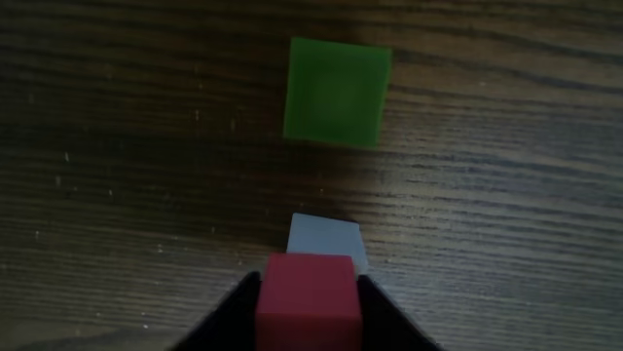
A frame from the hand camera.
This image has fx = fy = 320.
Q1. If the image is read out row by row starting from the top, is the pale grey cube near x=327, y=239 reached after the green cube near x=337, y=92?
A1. yes

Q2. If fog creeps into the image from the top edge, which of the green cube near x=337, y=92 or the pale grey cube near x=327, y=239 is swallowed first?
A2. the green cube

